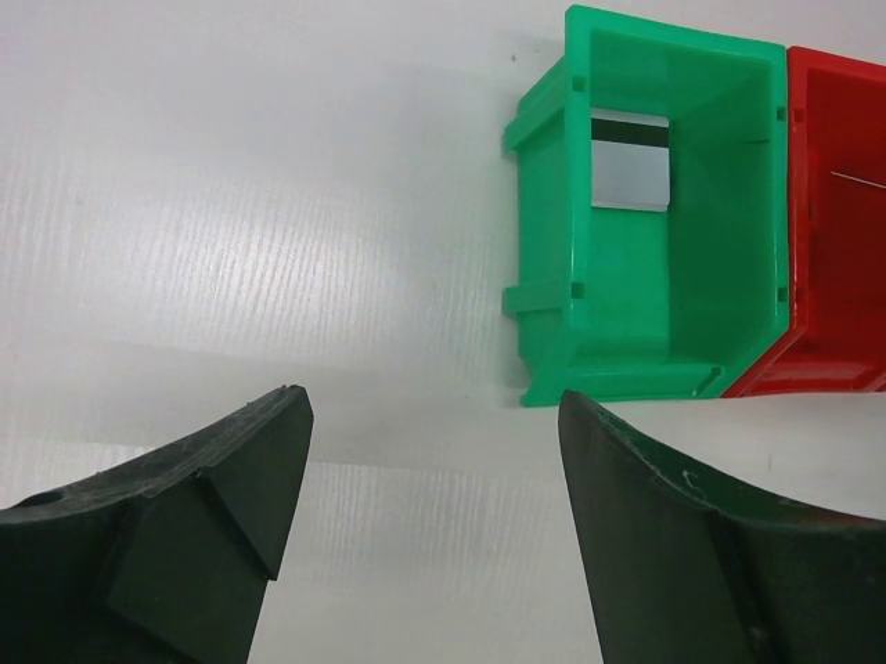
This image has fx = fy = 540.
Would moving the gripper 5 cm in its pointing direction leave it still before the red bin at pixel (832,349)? Yes
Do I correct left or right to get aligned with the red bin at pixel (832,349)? Right
